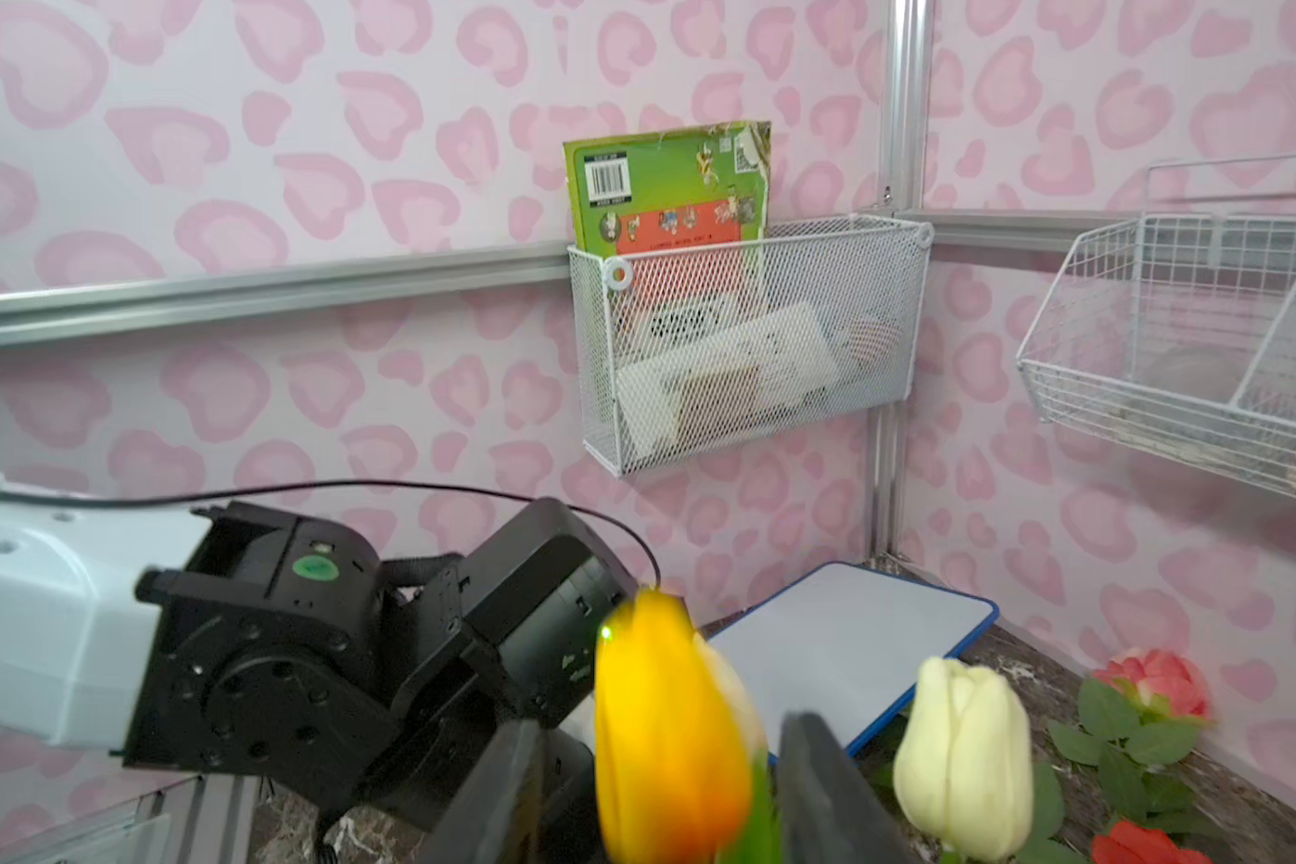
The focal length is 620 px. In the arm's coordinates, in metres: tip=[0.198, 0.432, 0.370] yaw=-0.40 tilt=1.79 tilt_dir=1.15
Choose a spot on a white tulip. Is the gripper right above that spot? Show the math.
White tulip: pixel (962, 777)
Going straight down, the gripper lands at: (661, 863)
Gap right in the picture ≈ 0.078 m
Gap up in the picture ≈ 0.058 m
Picture right, in the arm's axes = (cos(yaw), sin(yaw)) = (cos(-0.40), sin(-0.40)) = (0.921, -0.389)
Picture up, in the arm's axes = (-sin(yaw), cos(yaw)) = (0.389, 0.921)
Move = gap right × picture right + gap up × picture up = 0.078 × (0.921, -0.389) + 0.058 × (0.389, 0.921) = (0.094, 0.023) m
Target = tip + move = (0.198, 0.432) + (0.094, 0.023) = (0.292, 0.455) m
Length of the move = √(0.094² + 0.023²) = 0.097 m
Lined up (within 0.02 m)? 0.097 ≥ 0.02, so no
